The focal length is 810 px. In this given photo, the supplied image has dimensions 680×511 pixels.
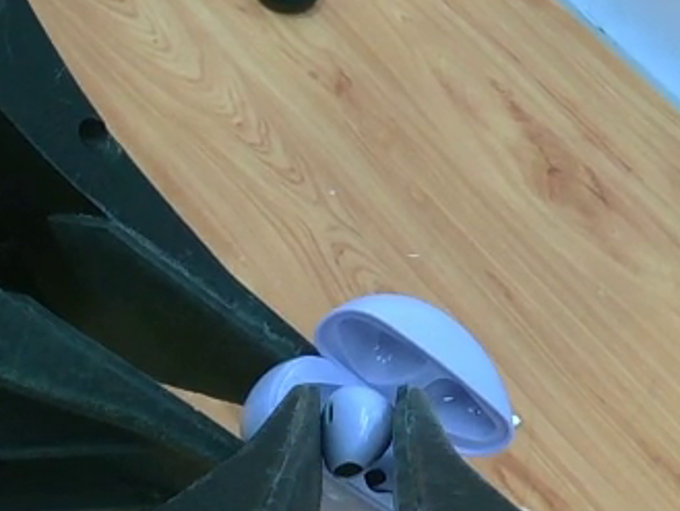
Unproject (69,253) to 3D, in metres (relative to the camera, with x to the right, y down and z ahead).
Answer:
(-0.056, 0.000, 0.171)

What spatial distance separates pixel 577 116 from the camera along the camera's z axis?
603 millimetres

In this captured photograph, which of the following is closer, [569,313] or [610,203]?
[569,313]

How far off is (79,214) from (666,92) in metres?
0.603

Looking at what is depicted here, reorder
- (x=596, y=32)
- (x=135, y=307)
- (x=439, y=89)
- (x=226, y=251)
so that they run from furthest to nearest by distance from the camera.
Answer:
1. (x=596, y=32)
2. (x=439, y=89)
3. (x=226, y=251)
4. (x=135, y=307)

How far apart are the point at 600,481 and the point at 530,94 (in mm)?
303

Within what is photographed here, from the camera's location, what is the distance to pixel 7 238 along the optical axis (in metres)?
0.179

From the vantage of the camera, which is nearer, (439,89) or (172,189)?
(172,189)

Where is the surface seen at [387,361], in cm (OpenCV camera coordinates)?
(1.0, 2.1, 16.1)

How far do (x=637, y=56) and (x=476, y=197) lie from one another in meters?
0.254

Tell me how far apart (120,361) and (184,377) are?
0.041 m

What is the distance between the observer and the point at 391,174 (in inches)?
20.69

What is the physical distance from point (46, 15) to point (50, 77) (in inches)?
16.53

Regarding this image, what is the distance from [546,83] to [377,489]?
0.518m

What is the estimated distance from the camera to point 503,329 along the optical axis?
0.472m

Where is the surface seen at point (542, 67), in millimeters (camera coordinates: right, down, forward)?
(159, -147, 628)

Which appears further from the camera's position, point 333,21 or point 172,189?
point 333,21

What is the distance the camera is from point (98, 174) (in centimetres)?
16.2

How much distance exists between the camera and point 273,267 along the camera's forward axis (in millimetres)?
462

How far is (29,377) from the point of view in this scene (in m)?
0.141

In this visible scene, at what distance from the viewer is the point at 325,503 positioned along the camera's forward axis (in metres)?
0.166

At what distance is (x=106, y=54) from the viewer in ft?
1.739

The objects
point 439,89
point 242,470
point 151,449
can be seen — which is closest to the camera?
point 242,470
